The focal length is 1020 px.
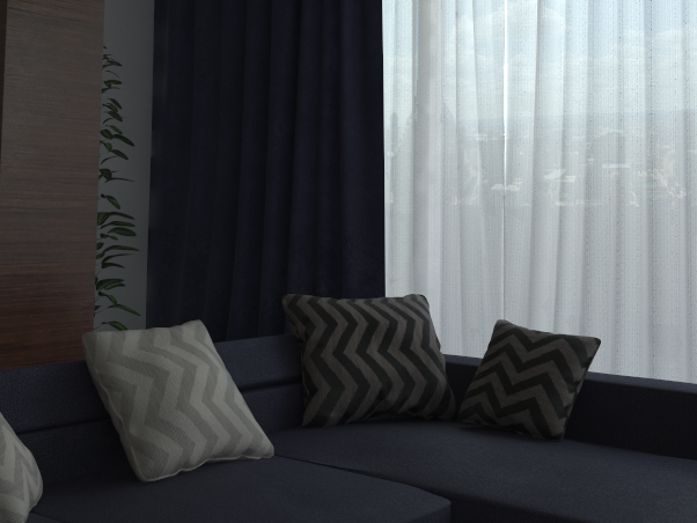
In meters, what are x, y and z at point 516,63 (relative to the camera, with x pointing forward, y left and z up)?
(4.33, -0.72, 0.85)

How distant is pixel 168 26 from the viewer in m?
5.53

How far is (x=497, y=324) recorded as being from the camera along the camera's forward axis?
372cm

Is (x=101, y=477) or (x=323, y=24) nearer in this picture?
(x=101, y=477)

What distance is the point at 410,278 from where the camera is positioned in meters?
4.77

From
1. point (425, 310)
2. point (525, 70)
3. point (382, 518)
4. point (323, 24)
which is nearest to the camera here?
point (382, 518)

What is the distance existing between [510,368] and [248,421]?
3.15 ft

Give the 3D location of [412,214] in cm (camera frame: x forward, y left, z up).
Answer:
(465, -29, 21)

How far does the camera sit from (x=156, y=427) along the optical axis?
283 cm

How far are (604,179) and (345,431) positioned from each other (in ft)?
5.00

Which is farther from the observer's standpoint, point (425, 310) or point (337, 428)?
point (425, 310)

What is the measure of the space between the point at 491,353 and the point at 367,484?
920 millimetres

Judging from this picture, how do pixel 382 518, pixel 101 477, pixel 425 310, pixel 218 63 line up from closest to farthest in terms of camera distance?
pixel 382 518 → pixel 101 477 → pixel 425 310 → pixel 218 63

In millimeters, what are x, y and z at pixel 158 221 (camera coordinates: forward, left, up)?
(5633, 1048, 221)

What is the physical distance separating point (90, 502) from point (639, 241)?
2.40 m

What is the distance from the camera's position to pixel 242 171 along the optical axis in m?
5.19

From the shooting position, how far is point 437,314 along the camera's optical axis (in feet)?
15.3

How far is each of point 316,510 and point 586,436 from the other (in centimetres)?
126

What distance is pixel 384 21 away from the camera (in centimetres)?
475

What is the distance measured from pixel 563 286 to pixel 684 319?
51cm

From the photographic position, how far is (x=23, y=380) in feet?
9.21

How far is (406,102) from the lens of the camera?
15.5 feet

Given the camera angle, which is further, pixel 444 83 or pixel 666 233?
pixel 444 83
